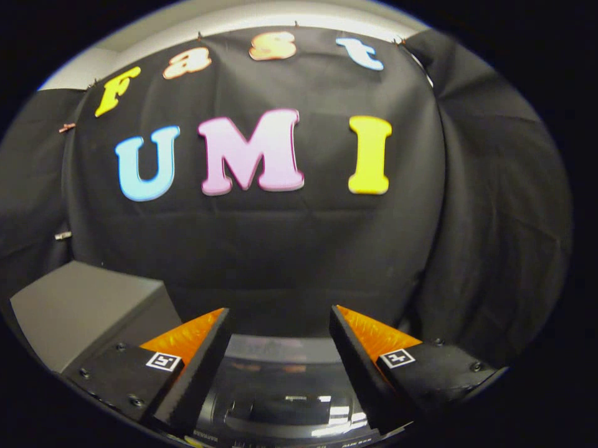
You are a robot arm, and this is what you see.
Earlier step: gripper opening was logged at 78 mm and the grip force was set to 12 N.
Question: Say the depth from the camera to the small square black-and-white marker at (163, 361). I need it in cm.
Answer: 5.2

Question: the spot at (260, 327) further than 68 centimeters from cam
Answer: yes

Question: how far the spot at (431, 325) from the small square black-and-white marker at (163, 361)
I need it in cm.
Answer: 103.9

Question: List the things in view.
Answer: Colorful letters, black cloth, grey box-like object, two gripper fingers, black-and-white markers

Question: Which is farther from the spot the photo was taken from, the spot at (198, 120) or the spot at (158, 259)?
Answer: spot at (158, 259)

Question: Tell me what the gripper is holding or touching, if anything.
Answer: Nothing; the jaws are open and empty.

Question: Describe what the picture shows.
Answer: A fisheye view past two black-and-orange gripper fingers shows colorful letters spelling "Fast UMI" on a black cloth backdrop, with a grey box-like object at the left.

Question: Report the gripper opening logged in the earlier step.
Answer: 78 mm

